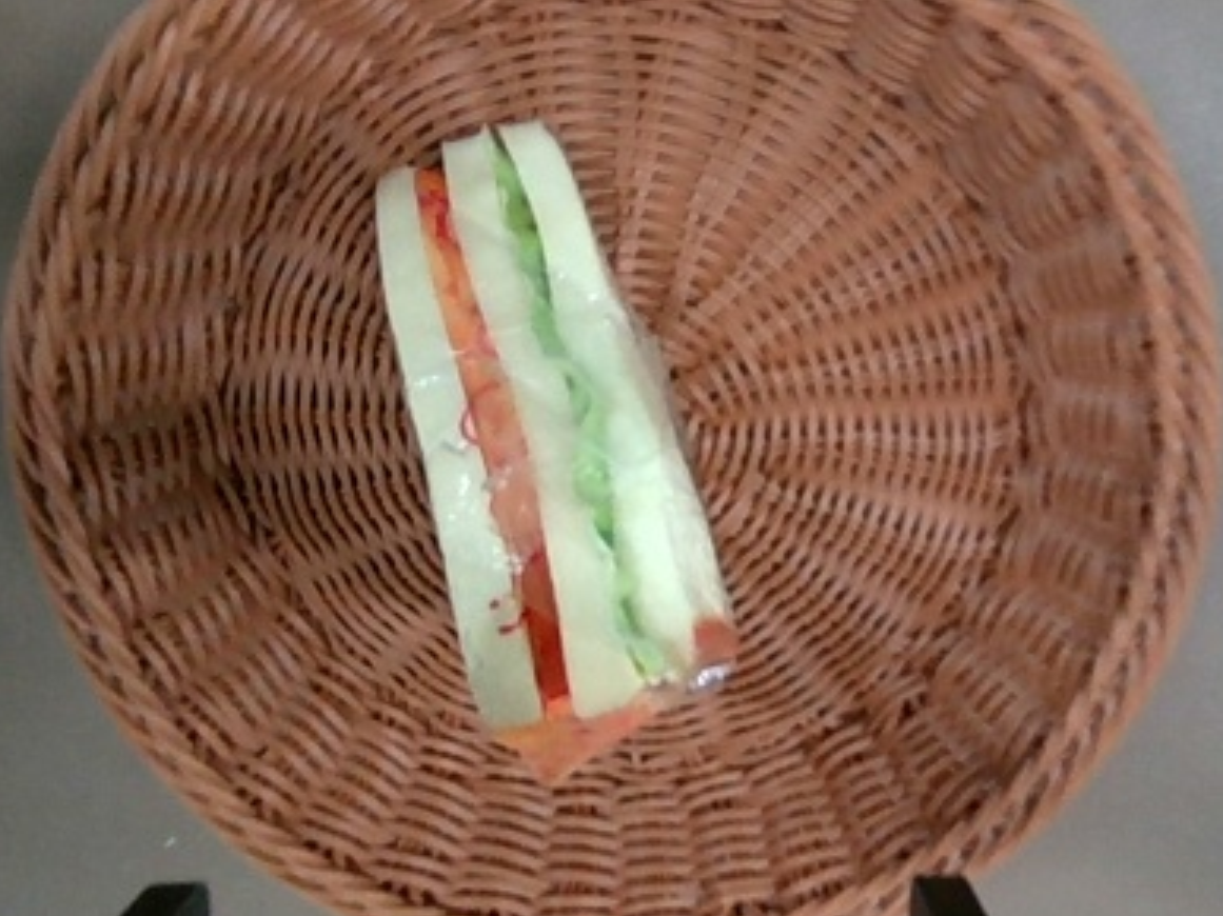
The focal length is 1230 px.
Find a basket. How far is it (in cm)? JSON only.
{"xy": [981, 121], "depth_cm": 29.9}
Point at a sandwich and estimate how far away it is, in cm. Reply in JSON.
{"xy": [554, 465], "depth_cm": 25.4}
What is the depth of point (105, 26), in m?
0.328
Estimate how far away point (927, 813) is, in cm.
32.4
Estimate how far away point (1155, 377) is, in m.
0.288
